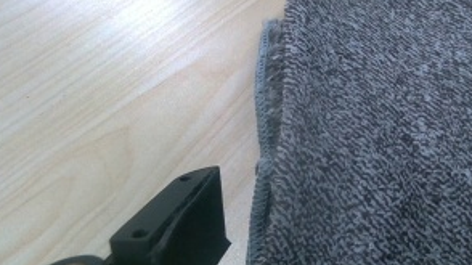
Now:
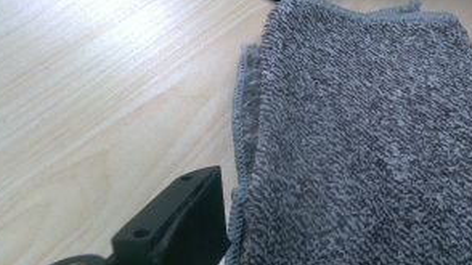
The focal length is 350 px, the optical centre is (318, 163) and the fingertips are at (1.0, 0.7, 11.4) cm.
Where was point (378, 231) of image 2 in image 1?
[405, 206]
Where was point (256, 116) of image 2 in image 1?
[279, 90]
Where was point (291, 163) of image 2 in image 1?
[317, 136]
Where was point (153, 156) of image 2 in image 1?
[174, 132]
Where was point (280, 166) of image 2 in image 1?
[305, 139]
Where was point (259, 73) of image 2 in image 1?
[282, 47]
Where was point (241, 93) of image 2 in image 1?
[264, 68]
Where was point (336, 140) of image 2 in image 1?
[361, 114]
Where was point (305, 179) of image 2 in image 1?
[331, 152]
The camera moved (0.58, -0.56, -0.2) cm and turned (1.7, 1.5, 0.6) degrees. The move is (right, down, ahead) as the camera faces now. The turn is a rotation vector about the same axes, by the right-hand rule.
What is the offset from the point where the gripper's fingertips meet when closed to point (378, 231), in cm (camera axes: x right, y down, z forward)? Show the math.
Match in image 1: (405, 206)
Lens distortion: small
With the camera's turn undone = (405, 206) rotated by (-1.7, -1.5, -0.6) degrees = (396, 215)
Shift in x = 396 - 378 = 18 px
Pixels from centre = 396 - 318 = 78 px
Depth = (focal length * move right - pixels from centre * move ahead) / shift = (350 * 0.58 - 78 * (-0.2)) / 18 = (203 - (-15.6)) / 18 = 218.6 / 18 = 12.1 cm
Right of the camera = (x - centre x) * depth / focal length = (378 - 318) * 12.1 / 350 = 2.1 cm
Down from the camera = (y - centre y) * depth / focal length = (231 - 163) * 12.1 / 350 = 2.4 cm
Offset = (right, down, depth) - fingertips = (2.1, 2.4, 12.1) - (1.0, 0.7, 11.4) = (1.1, 1.7, 0.7) cm
Between the fingers? maybe
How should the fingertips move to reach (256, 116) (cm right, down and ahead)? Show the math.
Match in image 1: (279, 90)
Lens distortion: small
With the camera's turn undone = (279, 90) rotated by (-1.7, -1.5, -0.6) degrees = (269, 101)
Shift in y = 101 - 116 = -15 px
Pixels from centre = 101 - 163 = -62 px
Depth = (focal length * move down - pixels from centre * move ahead) / shift = (350 * (-0.56) - (-62) * (-0.2)) / (-15) = (-196 - 12.4) / (-15) = -208.4 / (-15) = 13.9 cm
Right of the camera = (x - centre x) * depth / focal length = (256 - 318) * 13.9 / 350 = -2.5 cm
Down from the camera = (y - centre y) * depth / focal length = (116 - 163) * 13.9 / 350 = -1.9 cm
Offset = (right, down, depth) - fingertips = (-2.5, -1.9, 13.9) - (1.0, 0.7, 11.4) = (-3.5, -2.6, 2.5) cm
Between the fingers? no
